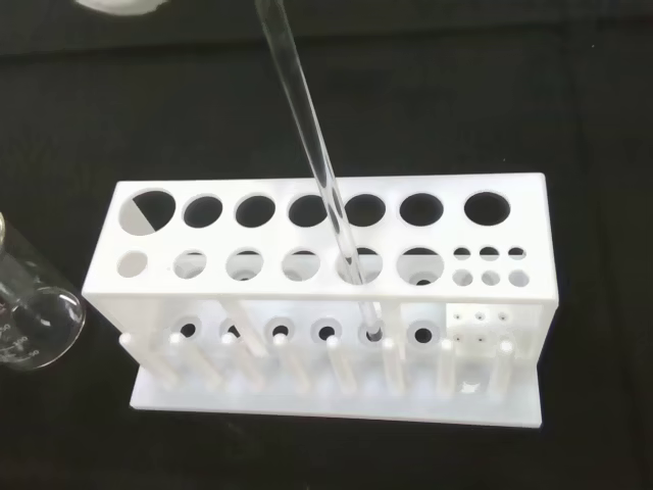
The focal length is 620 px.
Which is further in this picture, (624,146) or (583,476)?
(624,146)

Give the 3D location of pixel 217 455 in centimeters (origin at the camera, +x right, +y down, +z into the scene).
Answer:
(-6.2, 11.6, 34.7)

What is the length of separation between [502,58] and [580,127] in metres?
0.086

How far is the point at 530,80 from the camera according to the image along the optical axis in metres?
0.463

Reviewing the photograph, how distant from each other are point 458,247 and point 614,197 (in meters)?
0.163

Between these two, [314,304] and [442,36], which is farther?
[442,36]

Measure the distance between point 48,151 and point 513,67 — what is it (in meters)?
0.363

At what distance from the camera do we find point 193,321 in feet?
1.279

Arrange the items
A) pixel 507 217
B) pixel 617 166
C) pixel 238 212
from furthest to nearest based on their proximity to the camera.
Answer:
pixel 617 166
pixel 238 212
pixel 507 217

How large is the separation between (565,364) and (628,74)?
0.233 metres

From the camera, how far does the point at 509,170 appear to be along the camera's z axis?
422 millimetres

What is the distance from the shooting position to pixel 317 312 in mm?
377

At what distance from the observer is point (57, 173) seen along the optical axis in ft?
1.569

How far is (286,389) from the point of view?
1.168 ft

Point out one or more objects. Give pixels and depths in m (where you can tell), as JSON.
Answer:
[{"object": "clear glass rod", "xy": [311, 153]}, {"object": "white test tube rack", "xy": [327, 296], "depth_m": 0.289}]

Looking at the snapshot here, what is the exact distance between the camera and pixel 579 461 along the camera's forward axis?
31.9 cm

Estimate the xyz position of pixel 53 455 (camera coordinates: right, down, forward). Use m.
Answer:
(-0.158, 0.120, 0.360)

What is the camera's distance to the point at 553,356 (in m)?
0.350
